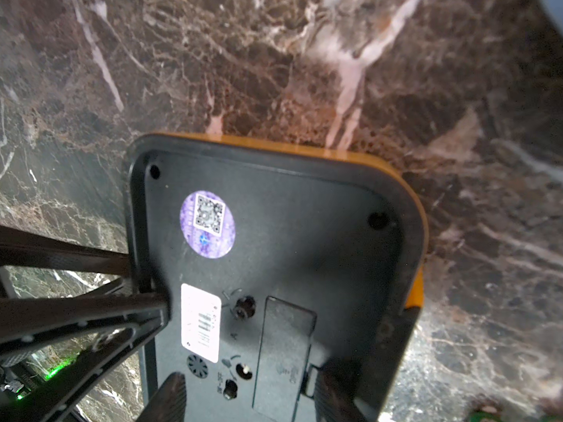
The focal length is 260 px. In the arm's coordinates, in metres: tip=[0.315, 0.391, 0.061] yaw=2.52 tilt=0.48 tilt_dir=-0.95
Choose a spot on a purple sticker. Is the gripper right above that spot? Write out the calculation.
Purple sticker: pixel (208, 223)
Where the gripper would land: (258, 366)
Gap right in the image ≈ -0.020 m
Gap up in the image ≈ 0.052 m
Image right, in the arm's axes = (cos(yaw), sin(yaw)) = (cos(2.52), sin(2.52)) = (-0.813, 0.582)
Image up, in the arm's axes = (-sin(yaw), cos(yaw)) = (-0.582, -0.813)
Move = gap right × image right + gap up × image up = -0.020 × (-0.813, 0.582) + 0.052 × (-0.582, -0.813) = (-0.014, -0.054) m
Goal = tip + move = (0.315, 0.391) + (-0.014, -0.054) = (0.301, 0.337) m
Length of the move = √((-0.014)² + (-0.054)²) = 0.056 m
Lined up (within 0.02 m)? 0.056 ≥ 0.02, so no
